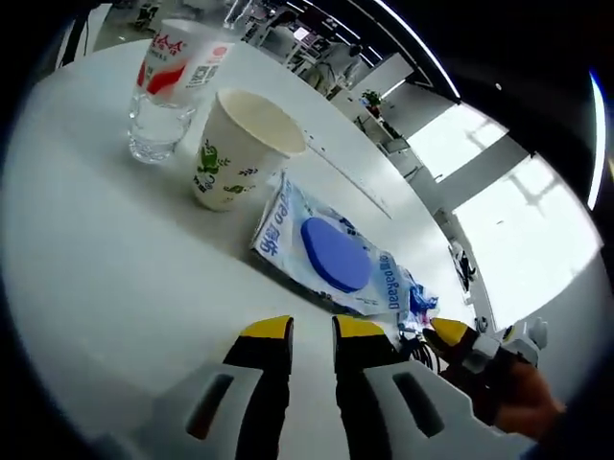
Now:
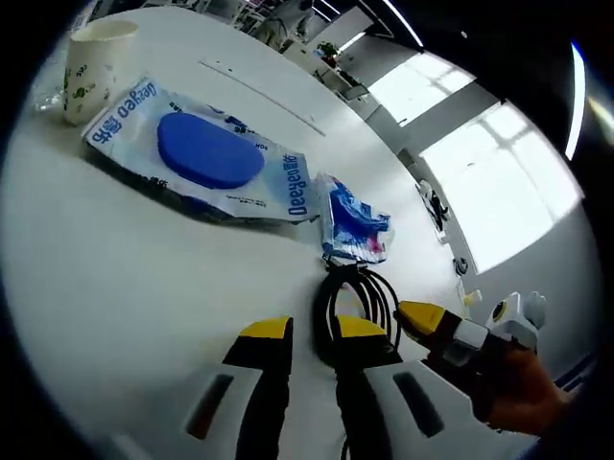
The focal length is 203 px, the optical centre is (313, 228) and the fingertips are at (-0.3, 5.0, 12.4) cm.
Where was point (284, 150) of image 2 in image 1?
[379, 251]
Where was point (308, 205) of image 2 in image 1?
[400, 301]
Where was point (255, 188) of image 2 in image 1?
[369, 288]
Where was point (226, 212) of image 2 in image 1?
[360, 313]
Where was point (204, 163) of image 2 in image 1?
[343, 273]
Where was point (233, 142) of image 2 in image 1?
[353, 248]
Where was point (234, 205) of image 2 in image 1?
[362, 306]
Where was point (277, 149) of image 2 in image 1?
[375, 251]
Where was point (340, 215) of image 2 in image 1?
[412, 303]
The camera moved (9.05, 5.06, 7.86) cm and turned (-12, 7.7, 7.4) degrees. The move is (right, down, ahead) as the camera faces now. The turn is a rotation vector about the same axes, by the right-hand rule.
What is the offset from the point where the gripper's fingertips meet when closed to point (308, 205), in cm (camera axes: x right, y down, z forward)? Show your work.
In image 1: (400, 301)
Lens distortion: too large to triangulate
Estimated depth ≈ 17.8 cm
Right of the camera = (x − centre x) × depth ÷ focal length = (308 − 313) × 17.8 ÷ 203 = -0.4 cm
Down from the camera = (y − centre y) × depth ÷ focal length = (205 − 228) × 17.8 ÷ 203 = -2.0 cm
From the fingertips = (right, down, depth) − fingertips = (-0.4, -2.0, 17.8) − (-0.3, 5.0, 12.4) = (-0.1, -7.0, 5.4) cm
Is that point where the fingertips would close? no
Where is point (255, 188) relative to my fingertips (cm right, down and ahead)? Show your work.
In image 1: (369, 288)
Lens distortion: too large to triangulate
Estimated depth ≈ 16.9 cm
Right of the camera ≈ -5.0 cm
Down from the camera ≈ -3.5 cm
From the fingertips = (right, down, depth) − fingertips = (-5.0, -3.5, 16.9) − (-0.3, 5.0, 12.4) = (-4.7, -8.5, 4.5) cm
Is that point where the fingertips would close? no
